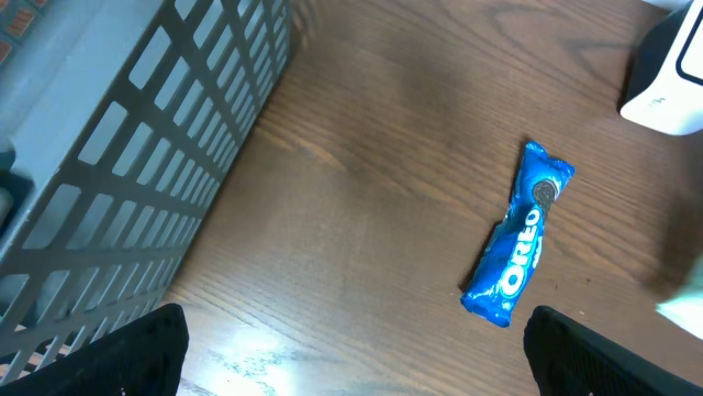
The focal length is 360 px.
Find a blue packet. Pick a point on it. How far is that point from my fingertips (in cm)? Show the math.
Where the fingertips would meet: at (350, 325), depth ≈ 9.5 cm
Blue packet: at (513, 251), depth ≈ 34.3 cm
Forward = object depth - fingertip depth = 34.3 - 9.5 = 24.8 cm
Right of the fingertips ≈ 15.5 cm
Down from the fingertips ≈ 1.7 cm
Straight-line distance = √(forward² + right² + down²) = √(24.8² + 15.5² + 1.7²) = 29.3 cm
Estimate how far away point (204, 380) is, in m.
0.336
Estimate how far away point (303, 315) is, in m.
0.355
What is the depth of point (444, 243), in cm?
38.0
